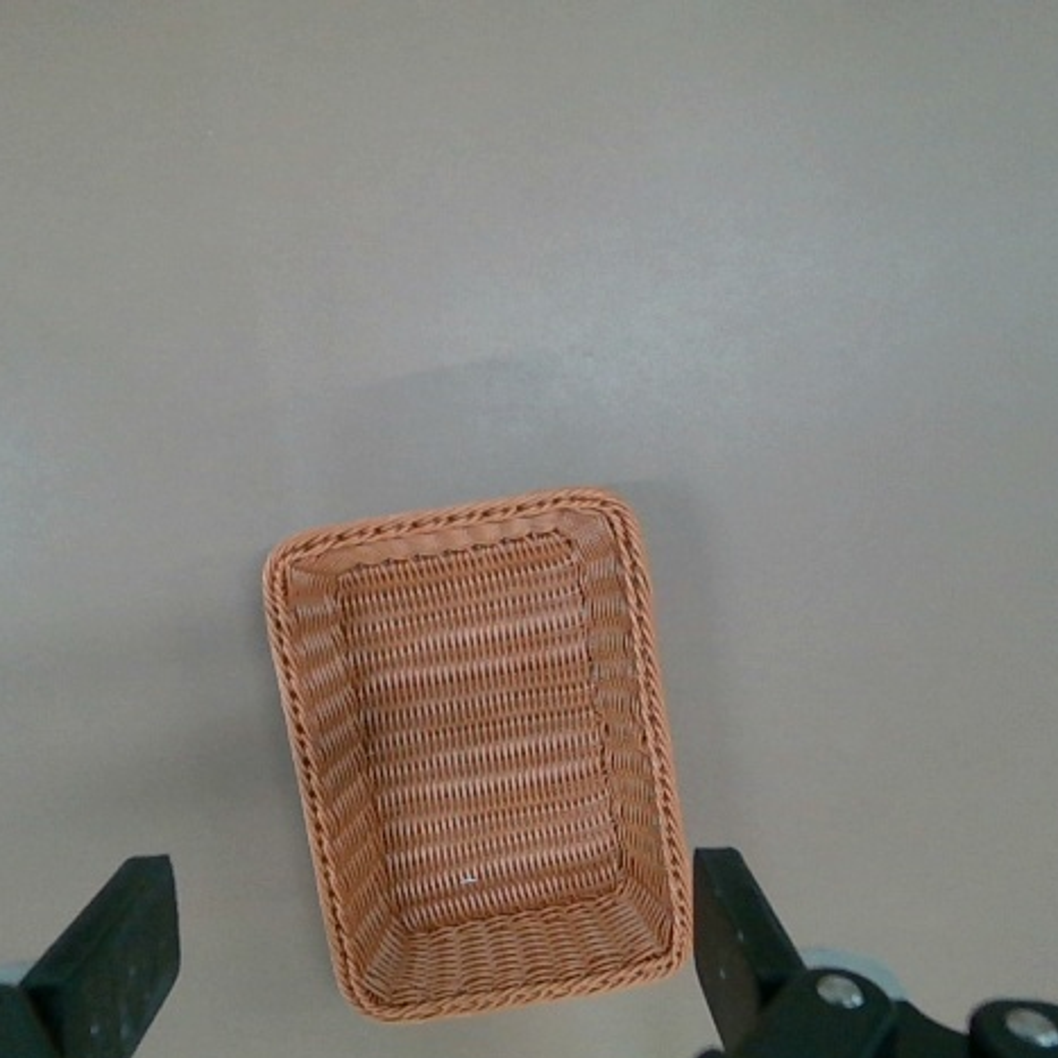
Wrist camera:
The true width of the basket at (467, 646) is 0.24 meters.
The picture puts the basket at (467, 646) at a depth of 0.62 meters.
